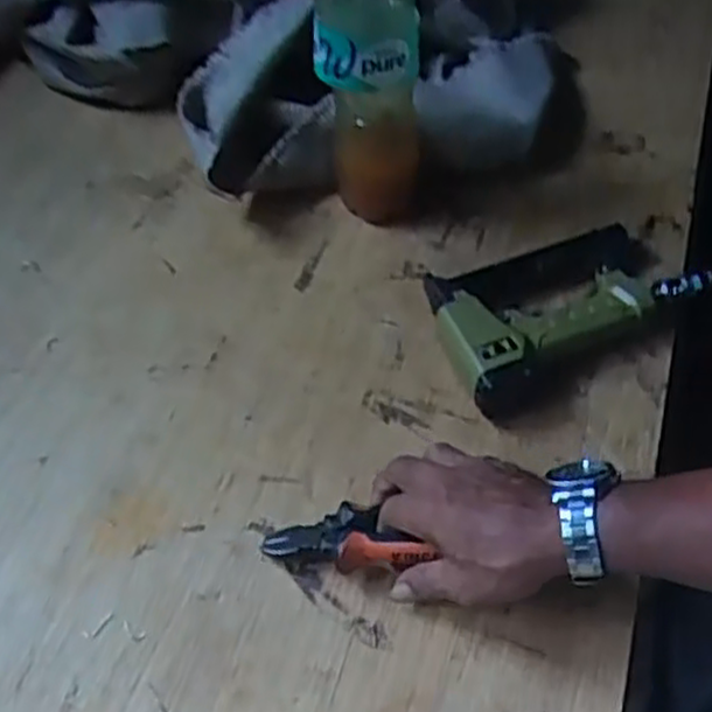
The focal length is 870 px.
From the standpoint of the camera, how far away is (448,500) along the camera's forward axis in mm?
518

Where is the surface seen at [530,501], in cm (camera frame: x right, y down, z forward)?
(10.2, 8.5, 50.2)

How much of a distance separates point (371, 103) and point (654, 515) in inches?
16.41

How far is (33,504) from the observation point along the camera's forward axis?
0.635 meters

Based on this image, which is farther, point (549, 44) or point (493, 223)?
point (549, 44)

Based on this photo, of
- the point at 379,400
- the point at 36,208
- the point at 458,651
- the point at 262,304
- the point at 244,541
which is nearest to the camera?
the point at 458,651

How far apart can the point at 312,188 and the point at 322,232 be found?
47 mm

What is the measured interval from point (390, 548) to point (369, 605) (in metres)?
0.046

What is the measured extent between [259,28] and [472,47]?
0.677 feet

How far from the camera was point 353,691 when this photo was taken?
1.760ft

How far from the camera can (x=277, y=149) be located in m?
0.794

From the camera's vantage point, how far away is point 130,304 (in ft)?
2.496

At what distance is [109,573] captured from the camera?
1.959ft

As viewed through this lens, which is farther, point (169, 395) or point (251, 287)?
point (251, 287)

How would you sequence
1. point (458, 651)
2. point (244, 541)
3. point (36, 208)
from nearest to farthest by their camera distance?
point (458, 651) < point (244, 541) < point (36, 208)

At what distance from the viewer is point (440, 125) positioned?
797mm

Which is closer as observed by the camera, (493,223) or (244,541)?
(244,541)

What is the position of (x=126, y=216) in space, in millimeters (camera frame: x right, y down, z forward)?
(-212, -129, 824)

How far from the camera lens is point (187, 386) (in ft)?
2.274

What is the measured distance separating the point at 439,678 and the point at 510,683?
0.044 metres

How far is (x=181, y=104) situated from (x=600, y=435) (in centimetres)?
45.4

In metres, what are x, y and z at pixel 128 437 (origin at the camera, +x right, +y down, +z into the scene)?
(-0.170, 0.061, 0.665)

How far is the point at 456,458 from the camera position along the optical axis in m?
0.564
